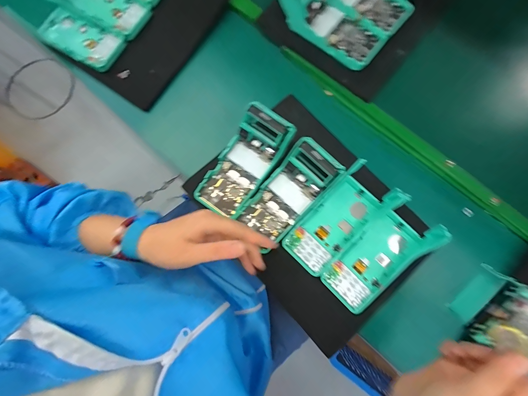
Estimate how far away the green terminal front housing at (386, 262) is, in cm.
34.2
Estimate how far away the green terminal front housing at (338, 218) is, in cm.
35.7
